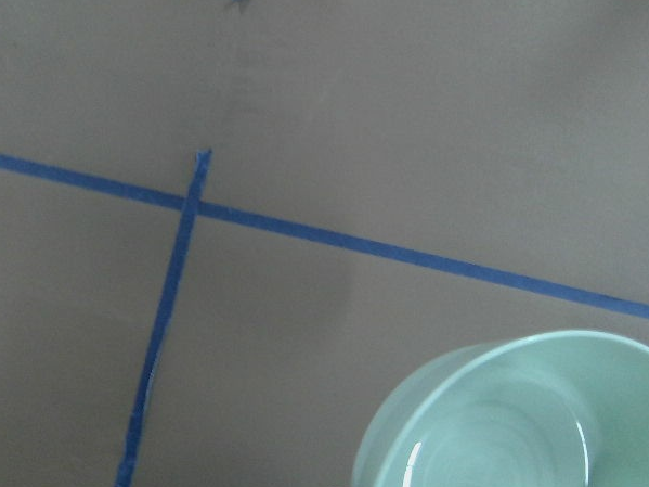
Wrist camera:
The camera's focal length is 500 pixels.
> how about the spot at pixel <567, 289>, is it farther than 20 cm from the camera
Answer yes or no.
yes
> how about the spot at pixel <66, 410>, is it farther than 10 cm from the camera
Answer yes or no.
yes
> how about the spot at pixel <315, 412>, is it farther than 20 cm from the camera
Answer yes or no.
yes
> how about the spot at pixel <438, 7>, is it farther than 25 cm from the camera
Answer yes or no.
yes
